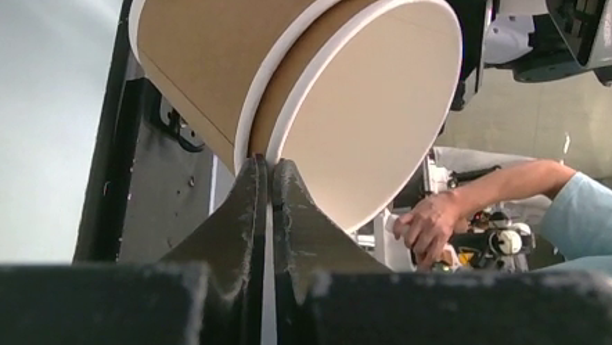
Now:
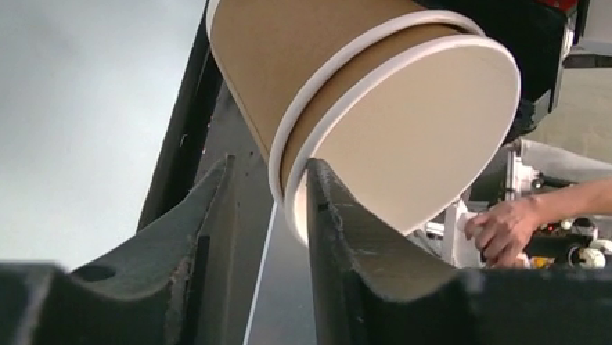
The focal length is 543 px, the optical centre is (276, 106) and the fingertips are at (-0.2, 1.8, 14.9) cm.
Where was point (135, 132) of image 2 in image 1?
[54, 185]
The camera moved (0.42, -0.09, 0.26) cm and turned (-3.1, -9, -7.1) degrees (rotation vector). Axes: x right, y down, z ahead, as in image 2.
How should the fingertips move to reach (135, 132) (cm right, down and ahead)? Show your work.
Same point in image 1: (54, 185)
Lens distortion: small
Corrected for the turn = (54, 185) rotated by (3.1, 9, 7.1) degrees = (143, 131)
Shift in x = 143 - 135 = 8 px, too small to triangulate
Depth ≈ 35.1 cm
Right of the camera = (x - centre x) * depth / focal length = (135 - 276) * 35.1 / 543 = -9.1 cm
Down from the camera = (y - centre y) * depth / focal length = (132 - 106) * 35.1 / 543 = 1.7 cm
From the fingertips = (right, down, depth) - fingertips = (-9.1, 1.7, 35.1) - (-0.2, 1.8, 14.9) = (-8.9, -0.1, 20.2) cm
If I closed now, would that point be between the fingertips? no
